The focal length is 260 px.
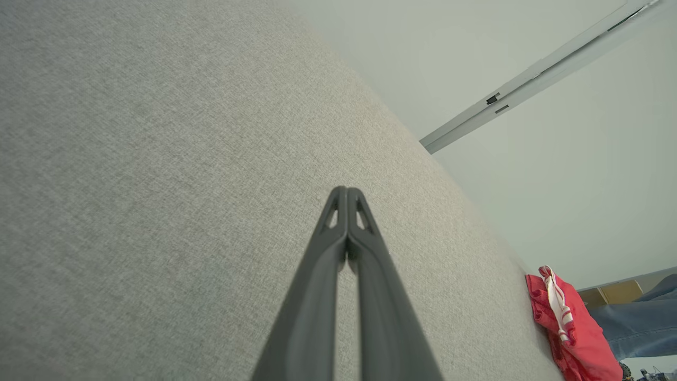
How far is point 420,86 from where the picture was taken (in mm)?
672

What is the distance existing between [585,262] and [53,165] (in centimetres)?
133.4

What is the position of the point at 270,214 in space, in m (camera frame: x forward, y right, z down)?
(0.174, -0.045, 0.021)

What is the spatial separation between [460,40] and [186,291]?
2.301 feet

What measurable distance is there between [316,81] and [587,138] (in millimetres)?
787

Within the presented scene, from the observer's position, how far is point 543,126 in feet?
2.215

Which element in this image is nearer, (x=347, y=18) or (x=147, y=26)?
(x=147, y=26)

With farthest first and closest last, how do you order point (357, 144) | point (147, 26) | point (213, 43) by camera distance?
point (357, 144), point (213, 43), point (147, 26)

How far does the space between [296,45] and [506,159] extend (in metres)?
0.722

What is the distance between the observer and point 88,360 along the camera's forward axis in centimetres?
9.6

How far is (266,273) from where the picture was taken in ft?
0.515

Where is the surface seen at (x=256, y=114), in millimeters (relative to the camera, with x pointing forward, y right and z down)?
(203, -64, -54)

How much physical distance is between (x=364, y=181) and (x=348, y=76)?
0.174m

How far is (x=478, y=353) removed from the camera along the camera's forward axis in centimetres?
26.1

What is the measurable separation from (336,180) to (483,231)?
32.2cm

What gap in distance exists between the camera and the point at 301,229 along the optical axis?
184 millimetres

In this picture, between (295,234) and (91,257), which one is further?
(295,234)

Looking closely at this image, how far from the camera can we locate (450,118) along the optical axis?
0.712 m

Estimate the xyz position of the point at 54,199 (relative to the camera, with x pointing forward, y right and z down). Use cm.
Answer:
(10.8, -12.5, 0.7)

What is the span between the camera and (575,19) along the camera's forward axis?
1.690 feet

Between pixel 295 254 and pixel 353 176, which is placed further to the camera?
pixel 353 176

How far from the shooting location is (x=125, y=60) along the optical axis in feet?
0.502

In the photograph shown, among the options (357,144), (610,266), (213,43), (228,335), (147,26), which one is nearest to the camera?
(228,335)
